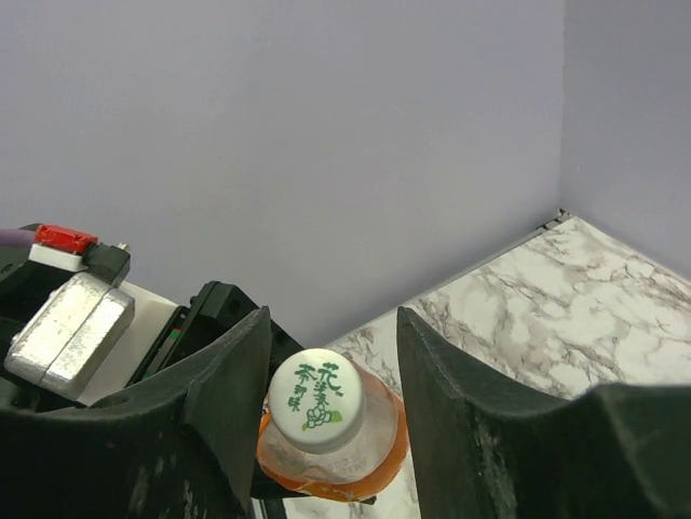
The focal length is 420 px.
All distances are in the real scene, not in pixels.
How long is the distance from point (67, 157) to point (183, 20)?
0.208 meters

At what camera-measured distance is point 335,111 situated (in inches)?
23.09

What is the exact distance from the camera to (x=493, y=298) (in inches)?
29.65

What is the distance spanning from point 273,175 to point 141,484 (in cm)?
56.9

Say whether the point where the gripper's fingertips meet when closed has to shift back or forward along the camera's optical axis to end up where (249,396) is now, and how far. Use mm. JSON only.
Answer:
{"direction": "back", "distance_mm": 33}

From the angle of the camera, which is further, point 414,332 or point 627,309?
point 627,309

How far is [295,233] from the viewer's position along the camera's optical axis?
0.668 m

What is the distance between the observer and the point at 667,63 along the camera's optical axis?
0.548m

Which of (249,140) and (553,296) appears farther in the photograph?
(553,296)

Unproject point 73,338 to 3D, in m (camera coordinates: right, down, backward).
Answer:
(-0.101, 0.028, -0.154)

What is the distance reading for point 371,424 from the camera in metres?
0.145

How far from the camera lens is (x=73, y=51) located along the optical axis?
44.1 cm

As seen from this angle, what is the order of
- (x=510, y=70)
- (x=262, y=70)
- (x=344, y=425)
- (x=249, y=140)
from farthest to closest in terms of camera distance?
(x=510, y=70)
(x=249, y=140)
(x=262, y=70)
(x=344, y=425)

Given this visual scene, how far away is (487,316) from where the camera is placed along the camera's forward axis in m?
0.731

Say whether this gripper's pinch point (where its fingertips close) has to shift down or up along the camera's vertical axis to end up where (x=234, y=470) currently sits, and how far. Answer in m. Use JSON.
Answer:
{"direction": "down", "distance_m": 0.030}

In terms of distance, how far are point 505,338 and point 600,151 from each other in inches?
14.12

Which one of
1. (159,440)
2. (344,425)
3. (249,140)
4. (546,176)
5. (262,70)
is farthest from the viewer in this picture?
(546,176)

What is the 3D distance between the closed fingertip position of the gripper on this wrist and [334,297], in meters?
0.627

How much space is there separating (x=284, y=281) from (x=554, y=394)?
1.467 feet

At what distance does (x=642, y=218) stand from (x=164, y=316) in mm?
774

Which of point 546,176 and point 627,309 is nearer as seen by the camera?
point 627,309

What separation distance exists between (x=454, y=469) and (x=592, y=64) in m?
0.764

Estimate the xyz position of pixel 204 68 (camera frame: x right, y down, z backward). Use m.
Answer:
(-0.170, -0.229, -0.496)

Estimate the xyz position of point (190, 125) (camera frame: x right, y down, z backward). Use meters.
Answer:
(-0.197, -0.170, -0.524)

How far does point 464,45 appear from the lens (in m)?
0.607

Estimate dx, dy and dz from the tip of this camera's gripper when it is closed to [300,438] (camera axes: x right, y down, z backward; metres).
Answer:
(-0.007, 0.028, 0.036)

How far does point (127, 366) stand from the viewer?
0.631 ft
